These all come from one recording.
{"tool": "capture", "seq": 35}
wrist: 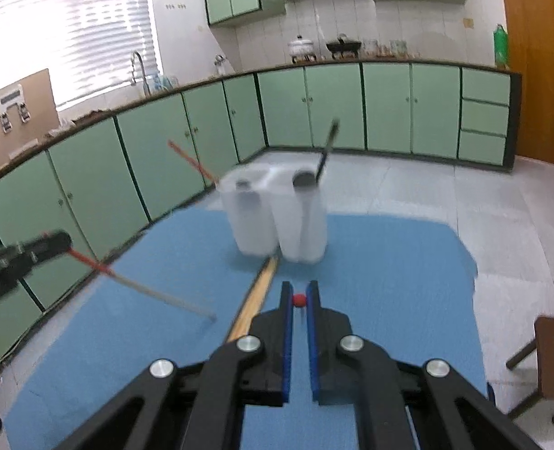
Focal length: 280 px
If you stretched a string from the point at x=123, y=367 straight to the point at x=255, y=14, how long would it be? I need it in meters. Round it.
2.8 meters.

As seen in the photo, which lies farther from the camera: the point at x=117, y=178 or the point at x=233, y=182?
The point at x=117, y=178.

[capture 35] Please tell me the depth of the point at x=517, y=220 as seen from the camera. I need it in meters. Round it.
1.1 meters.

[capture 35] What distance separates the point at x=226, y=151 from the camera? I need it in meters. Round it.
2.1 meters.

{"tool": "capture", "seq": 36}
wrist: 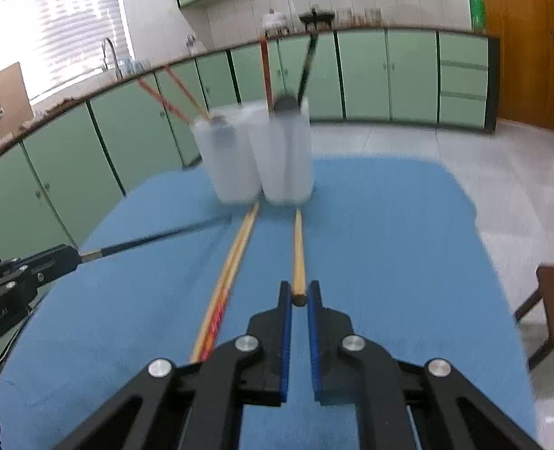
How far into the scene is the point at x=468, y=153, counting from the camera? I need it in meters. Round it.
1.4 meters.

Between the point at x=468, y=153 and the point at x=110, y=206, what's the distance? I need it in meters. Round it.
2.2 meters.

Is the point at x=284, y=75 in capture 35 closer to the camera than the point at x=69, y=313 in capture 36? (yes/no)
No.

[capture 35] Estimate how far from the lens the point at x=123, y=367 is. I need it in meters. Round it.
0.3 meters.

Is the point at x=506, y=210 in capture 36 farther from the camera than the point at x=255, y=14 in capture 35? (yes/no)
No.

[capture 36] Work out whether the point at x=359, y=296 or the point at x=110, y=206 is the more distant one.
The point at x=110, y=206.

